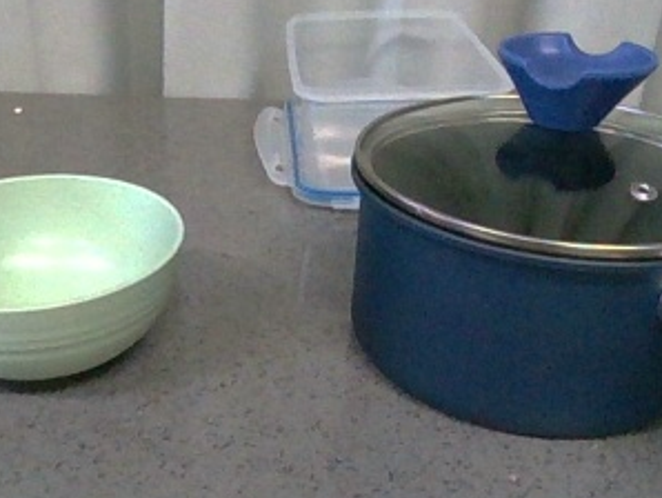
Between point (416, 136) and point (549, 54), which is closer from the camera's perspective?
point (549, 54)

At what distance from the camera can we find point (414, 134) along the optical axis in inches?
16.05

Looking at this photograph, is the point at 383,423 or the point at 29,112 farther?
the point at 29,112

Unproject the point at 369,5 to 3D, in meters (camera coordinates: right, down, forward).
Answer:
(0.029, -0.193, 0.731)

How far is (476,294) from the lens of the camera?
1.105 ft

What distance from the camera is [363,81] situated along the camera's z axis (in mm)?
748

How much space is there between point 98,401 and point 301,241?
0.18 meters

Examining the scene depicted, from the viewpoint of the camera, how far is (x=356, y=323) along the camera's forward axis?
1.358 ft

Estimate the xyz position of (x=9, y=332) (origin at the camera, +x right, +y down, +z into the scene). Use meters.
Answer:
(-0.122, 0.032, 0.325)

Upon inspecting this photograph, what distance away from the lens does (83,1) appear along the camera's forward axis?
70.5cm

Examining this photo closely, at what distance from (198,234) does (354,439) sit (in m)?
0.20

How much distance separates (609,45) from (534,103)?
1.316 ft

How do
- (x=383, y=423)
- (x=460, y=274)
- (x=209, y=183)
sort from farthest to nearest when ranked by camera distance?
(x=209, y=183) → (x=383, y=423) → (x=460, y=274)

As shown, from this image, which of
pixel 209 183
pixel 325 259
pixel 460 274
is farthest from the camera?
pixel 209 183

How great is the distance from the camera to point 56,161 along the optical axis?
60.6cm

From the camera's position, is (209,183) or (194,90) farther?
(194,90)

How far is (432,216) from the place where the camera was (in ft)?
1.10

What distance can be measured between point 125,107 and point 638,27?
40.5 cm

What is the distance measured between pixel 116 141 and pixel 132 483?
37.7 cm

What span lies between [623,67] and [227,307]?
20.5 centimetres

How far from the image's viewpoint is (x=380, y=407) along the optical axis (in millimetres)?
371

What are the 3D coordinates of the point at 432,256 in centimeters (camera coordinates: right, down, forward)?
(3.7, 0.3, 34.2)

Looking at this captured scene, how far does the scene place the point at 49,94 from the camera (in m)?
0.73
